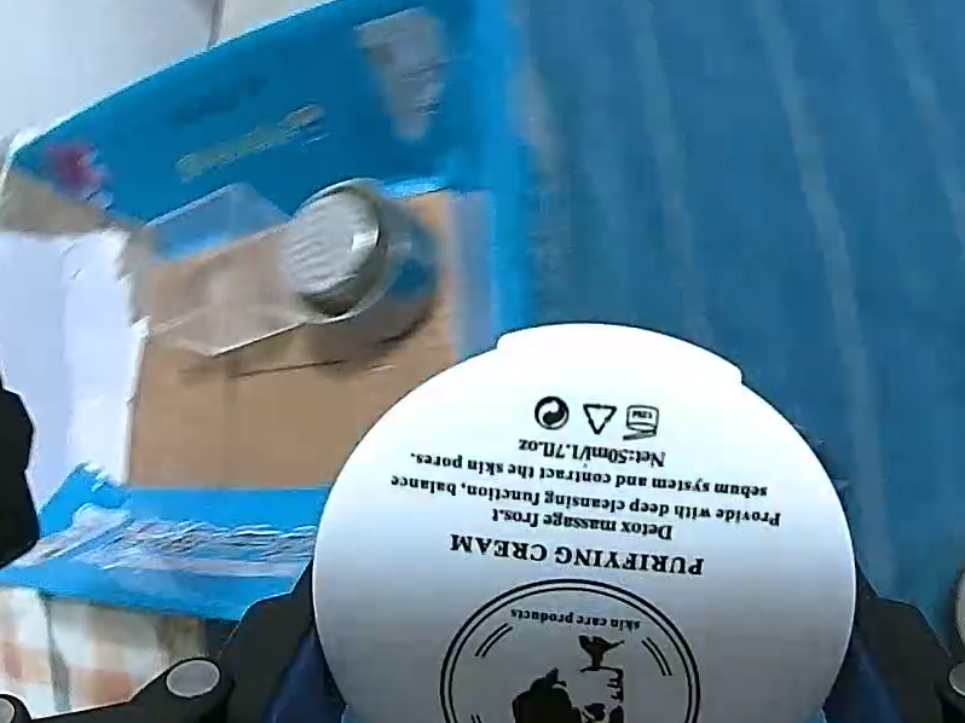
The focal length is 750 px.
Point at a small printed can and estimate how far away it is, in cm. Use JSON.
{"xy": [362, 271], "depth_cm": 31.5}
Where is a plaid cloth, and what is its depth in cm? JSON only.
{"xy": [53, 653], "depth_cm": 38.3}
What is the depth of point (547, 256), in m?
0.35
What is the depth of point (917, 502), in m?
0.29
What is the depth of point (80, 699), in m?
0.37
